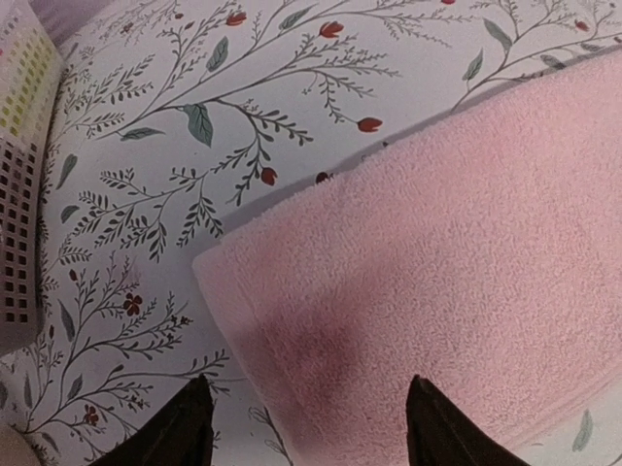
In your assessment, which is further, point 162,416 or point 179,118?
point 179,118

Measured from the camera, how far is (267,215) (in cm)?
15.4

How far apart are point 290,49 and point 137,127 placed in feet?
0.374

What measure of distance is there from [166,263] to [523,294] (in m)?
0.179

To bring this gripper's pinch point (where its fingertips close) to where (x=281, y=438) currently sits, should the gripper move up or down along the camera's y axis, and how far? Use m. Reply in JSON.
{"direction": "down", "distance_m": 0.048}

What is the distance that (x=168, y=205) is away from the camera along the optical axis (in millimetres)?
177

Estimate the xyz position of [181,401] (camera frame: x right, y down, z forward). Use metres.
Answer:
(-0.034, 0.046, 0.076)

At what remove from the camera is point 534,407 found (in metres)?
0.111

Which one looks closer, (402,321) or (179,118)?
(402,321)

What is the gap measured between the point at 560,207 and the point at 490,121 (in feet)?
0.174

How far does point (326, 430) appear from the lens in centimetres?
13.2

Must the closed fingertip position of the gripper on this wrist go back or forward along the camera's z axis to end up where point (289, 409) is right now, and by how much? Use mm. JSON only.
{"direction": "forward", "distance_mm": 44}

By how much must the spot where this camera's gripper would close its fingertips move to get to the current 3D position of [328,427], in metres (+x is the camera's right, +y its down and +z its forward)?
(0.009, 0.039, 0.038)

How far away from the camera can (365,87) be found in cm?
16.4

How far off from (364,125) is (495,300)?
104 mm

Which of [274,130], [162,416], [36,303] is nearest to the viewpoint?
[162,416]

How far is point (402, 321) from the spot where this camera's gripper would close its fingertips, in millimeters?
59

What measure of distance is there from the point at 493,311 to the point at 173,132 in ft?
0.657

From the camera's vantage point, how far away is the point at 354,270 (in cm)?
14.1

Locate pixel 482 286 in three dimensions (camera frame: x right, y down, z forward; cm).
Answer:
(7.6, 2.5, 13.0)

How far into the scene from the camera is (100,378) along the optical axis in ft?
0.545

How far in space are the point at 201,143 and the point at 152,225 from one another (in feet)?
0.183

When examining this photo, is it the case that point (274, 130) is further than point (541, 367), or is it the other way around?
point (274, 130)

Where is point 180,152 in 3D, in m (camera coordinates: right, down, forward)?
(-0.076, -0.045, 0.184)

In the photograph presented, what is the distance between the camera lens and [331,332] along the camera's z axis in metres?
0.138

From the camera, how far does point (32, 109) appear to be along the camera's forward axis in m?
0.198

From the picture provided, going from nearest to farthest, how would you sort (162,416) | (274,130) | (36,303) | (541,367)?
(162,416) < (541,367) < (274,130) < (36,303)
